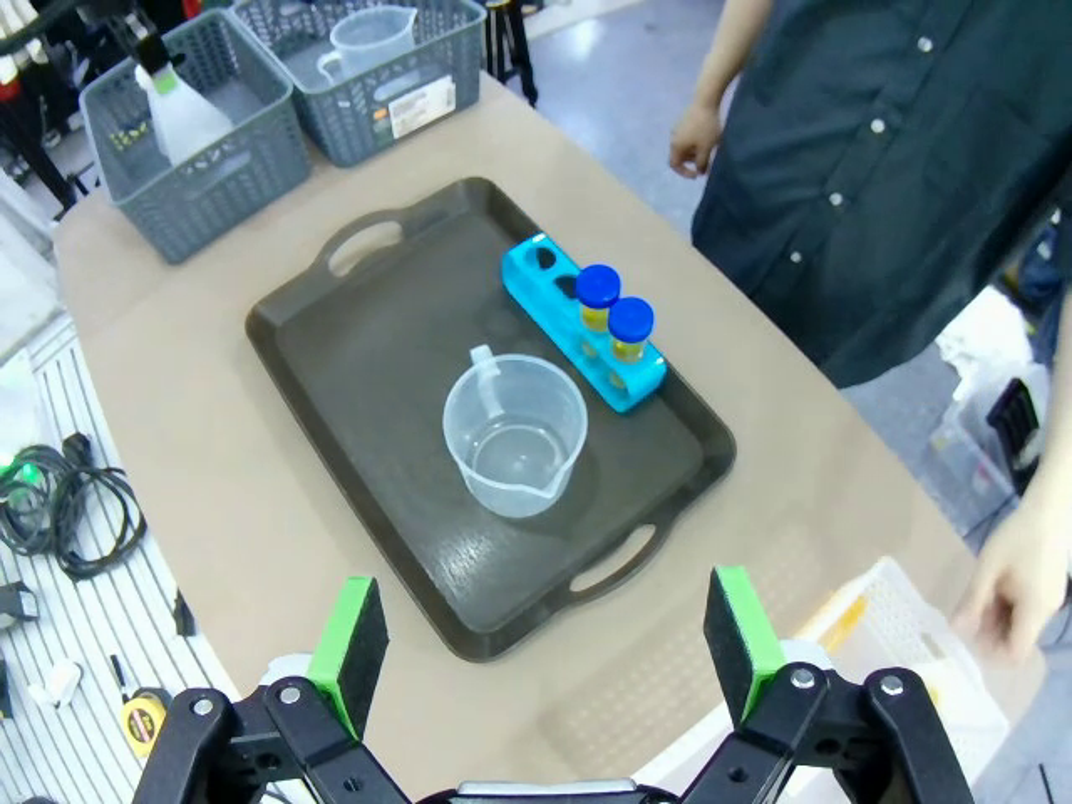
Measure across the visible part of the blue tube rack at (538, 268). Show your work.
Physical size ≈ 17.4 cm
Opposite edges: (516, 246), (648, 394)
Size in pixels = √((648 - 516)² + (394 - 246)²) = 198 px
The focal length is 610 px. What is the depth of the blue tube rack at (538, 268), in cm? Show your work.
Distance = focal length × physical size / size in pixels = 610 × 17.4 / 198 = 53.6 cm
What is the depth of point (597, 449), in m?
0.51
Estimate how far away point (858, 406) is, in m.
1.49
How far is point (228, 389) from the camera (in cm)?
53.7
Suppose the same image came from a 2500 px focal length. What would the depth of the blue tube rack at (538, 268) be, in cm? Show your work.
Distance = focal length × physical size / size in pixels = 2500 × 17.4 / 198 = 219.7 cm
